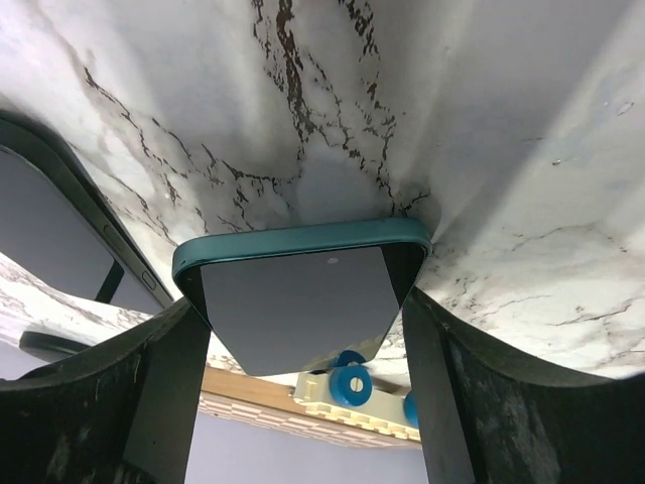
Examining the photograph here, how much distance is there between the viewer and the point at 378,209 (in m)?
0.112

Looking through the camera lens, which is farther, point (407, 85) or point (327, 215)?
point (327, 215)

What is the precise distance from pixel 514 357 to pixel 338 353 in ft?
0.422

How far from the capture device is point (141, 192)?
0.129 meters

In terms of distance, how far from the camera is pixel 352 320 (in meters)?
0.157

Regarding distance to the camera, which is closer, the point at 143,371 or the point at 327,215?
the point at 143,371

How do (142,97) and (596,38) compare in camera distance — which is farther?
(142,97)

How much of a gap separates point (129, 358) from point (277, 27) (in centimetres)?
7.5

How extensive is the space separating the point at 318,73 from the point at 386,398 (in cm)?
25.3

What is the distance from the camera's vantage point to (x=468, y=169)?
0.092 meters

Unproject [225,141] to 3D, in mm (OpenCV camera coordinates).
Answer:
(-25, -26, 100)

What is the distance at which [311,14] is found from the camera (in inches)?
2.67

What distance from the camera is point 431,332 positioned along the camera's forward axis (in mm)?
104

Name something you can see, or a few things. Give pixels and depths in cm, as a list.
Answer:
- teal-cased phone (299, 308): 14.0 cm

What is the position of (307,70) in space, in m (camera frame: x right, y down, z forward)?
(-0.003, -0.034, 0.077)

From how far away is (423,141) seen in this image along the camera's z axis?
0.287 feet

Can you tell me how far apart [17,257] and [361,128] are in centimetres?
18.5

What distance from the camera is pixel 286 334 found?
165 mm
